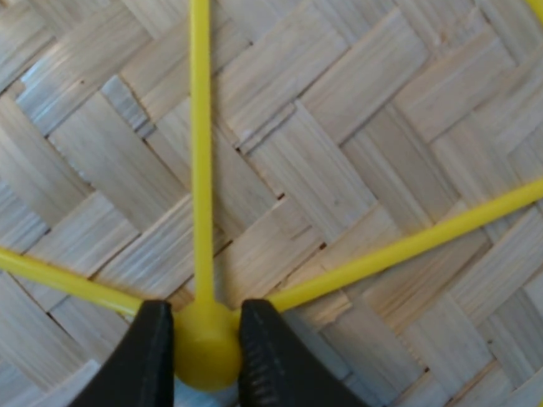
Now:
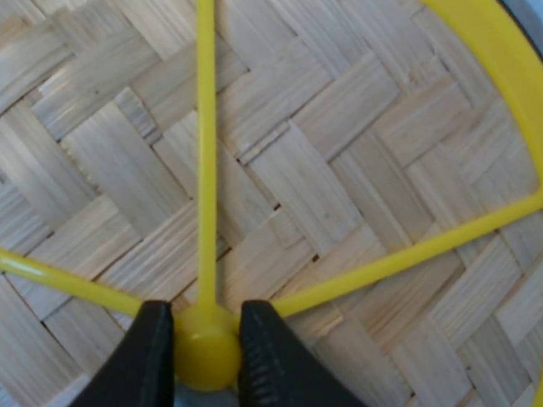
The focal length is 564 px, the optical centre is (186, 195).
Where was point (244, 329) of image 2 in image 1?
on the gripper
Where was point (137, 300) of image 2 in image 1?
moved
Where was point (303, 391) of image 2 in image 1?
on the gripper
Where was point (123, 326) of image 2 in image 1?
moved
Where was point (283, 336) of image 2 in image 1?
on the gripper
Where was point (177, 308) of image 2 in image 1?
moved
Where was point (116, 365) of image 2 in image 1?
on the gripper
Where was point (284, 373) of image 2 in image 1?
on the gripper
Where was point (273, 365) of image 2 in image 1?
on the gripper
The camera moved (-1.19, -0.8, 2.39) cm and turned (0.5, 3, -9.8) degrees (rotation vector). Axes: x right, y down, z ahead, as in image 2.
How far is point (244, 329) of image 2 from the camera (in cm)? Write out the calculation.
Match in image 1: it moves with the camera, so can't triangulate
Estimated depth: about 10.4 cm
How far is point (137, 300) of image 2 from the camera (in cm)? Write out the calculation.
Match in image 1: it moved, so can't triangulate
Estimated depth: about 11.0 cm
